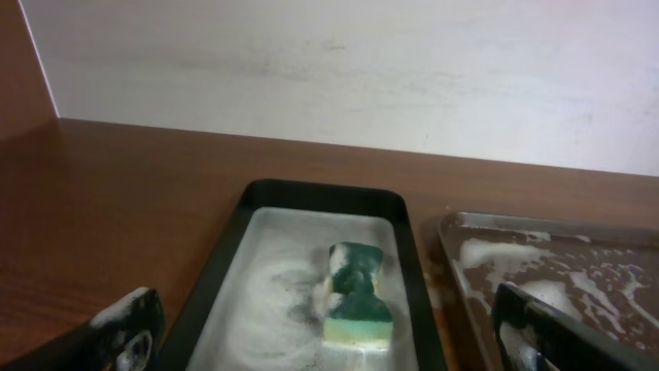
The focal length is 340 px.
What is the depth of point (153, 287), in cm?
30.8
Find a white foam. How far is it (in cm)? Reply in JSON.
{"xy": [117, 310], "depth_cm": 7.7}
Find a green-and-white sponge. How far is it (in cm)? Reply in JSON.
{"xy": [357, 326], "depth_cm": 25.7}
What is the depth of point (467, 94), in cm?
56.4
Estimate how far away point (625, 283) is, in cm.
35.5
